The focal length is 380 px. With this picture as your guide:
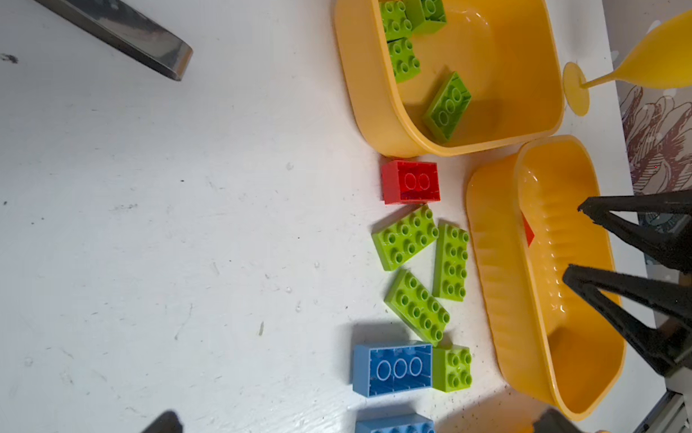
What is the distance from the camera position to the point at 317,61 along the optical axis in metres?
0.300

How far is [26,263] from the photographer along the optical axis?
0.193 meters

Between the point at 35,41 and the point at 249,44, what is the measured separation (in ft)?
0.391

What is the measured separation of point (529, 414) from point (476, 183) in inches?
9.56

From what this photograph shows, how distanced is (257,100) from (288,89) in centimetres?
2.7

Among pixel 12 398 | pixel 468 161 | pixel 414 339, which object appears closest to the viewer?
pixel 12 398

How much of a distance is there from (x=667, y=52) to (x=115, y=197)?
1.885ft

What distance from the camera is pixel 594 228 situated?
41.7 centimetres

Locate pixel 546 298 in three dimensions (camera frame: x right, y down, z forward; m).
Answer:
(0.238, 0.090, 0.445)

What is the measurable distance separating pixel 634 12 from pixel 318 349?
780 millimetres

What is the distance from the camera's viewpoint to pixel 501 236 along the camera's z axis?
0.342 metres

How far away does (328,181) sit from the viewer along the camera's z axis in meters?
0.295

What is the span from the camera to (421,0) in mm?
348

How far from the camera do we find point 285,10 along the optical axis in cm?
28.8

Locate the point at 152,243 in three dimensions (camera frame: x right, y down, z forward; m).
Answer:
(-0.111, 0.014, 0.224)

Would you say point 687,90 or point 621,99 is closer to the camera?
point 687,90

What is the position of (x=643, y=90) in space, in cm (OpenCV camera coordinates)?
(52.9, -20.9, 65.3)

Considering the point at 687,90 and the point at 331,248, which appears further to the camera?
the point at 687,90

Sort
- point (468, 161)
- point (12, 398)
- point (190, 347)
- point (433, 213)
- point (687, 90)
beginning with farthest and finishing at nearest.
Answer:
point (687, 90)
point (468, 161)
point (433, 213)
point (190, 347)
point (12, 398)

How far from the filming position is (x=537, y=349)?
0.331 metres

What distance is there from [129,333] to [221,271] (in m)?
0.058

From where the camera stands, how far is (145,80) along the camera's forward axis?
0.755 ft

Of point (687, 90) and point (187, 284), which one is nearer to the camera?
point (187, 284)
